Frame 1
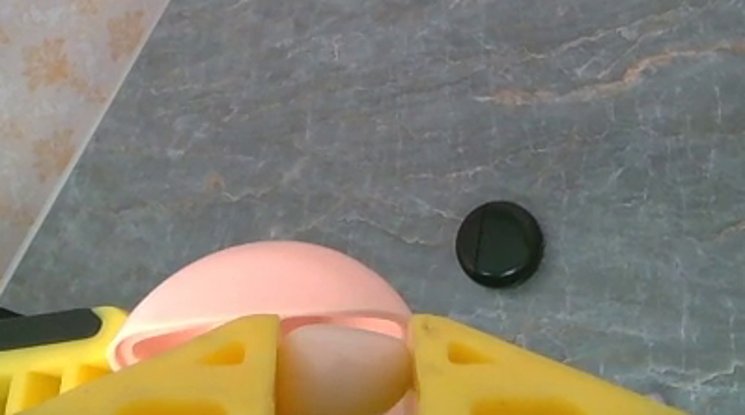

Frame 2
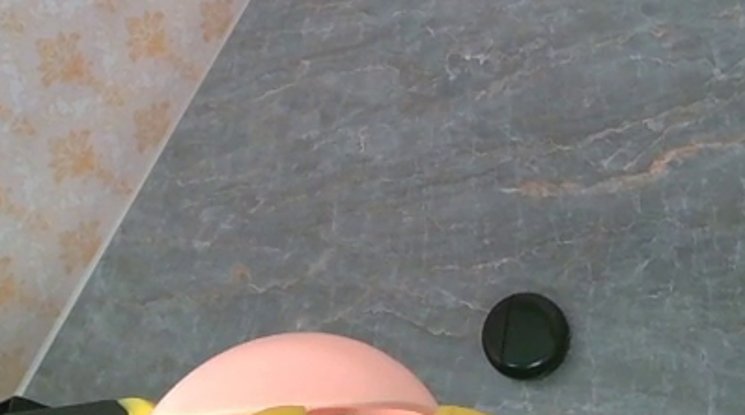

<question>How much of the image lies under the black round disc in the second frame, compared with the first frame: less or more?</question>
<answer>Less.</answer>
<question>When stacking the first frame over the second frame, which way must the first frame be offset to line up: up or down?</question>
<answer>Down.</answer>
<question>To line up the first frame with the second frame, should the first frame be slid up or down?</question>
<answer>Down.</answer>
